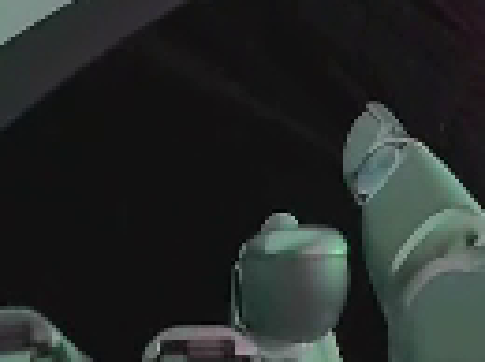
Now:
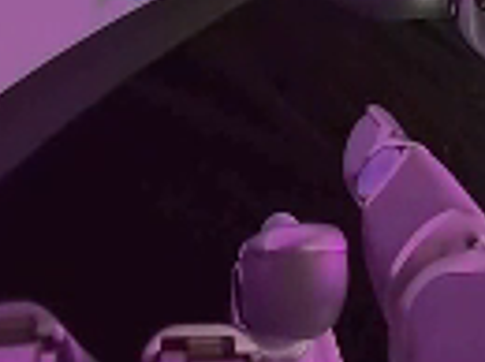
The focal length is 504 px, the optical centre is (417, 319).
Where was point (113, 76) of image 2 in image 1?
[110, 37]
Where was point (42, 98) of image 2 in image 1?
[39, 55]
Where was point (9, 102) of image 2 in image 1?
[5, 57]
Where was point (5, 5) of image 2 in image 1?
out of view
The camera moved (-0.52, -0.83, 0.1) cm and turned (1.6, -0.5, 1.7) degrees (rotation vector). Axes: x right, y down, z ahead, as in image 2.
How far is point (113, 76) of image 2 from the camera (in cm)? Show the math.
Same point in image 1: (110, 37)
Lens distortion: too large to triangulate
Depth: about 31.0 cm
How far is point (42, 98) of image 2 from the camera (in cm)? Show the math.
Same point in image 1: (39, 55)
Lens distortion: too large to triangulate
Depth: about 24.4 cm
